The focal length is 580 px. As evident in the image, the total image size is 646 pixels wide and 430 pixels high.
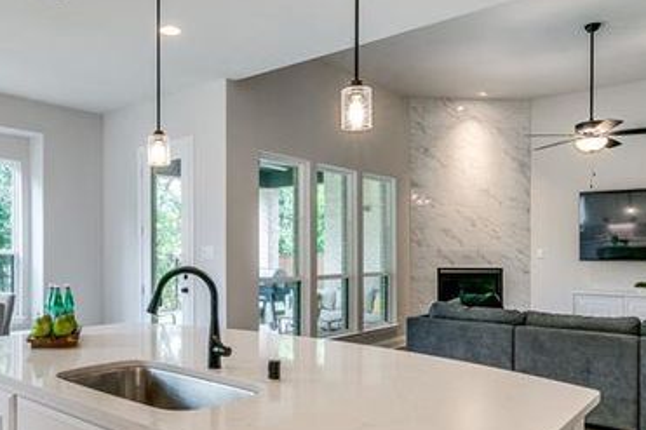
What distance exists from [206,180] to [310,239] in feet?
4.72

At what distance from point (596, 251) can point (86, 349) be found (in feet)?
21.6

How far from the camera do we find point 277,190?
6054 millimetres

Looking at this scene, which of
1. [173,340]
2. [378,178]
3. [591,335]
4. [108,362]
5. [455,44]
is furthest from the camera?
[378,178]

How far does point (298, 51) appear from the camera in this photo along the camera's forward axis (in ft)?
14.8

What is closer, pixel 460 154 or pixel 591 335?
pixel 591 335

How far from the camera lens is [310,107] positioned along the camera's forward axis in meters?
6.23

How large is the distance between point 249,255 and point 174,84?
66.8 inches

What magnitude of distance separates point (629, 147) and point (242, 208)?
191 inches

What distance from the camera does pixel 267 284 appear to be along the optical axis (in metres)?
5.85

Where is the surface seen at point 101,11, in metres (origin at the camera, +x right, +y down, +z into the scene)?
(-1.42, -1.26, 3.57)

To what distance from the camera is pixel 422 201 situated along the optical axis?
7758 millimetres

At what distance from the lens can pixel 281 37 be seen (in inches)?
165

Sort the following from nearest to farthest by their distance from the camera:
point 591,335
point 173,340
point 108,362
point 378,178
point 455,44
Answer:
point 108,362 → point 173,340 → point 591,335 → point 455,44 → point 378,178

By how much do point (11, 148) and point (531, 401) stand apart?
5644 mm

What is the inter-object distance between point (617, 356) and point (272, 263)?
10.2ft

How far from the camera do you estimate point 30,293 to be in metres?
5.67

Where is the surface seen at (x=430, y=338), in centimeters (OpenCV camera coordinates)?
(82, 103, 478)

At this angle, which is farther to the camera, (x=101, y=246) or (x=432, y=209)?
(x=432, y=209)

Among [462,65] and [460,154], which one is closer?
[462,65]

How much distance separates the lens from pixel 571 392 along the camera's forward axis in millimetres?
1748

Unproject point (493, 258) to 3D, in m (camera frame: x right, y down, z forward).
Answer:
(2.11, 0.61, 7.80)

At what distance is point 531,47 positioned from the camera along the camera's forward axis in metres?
5.91
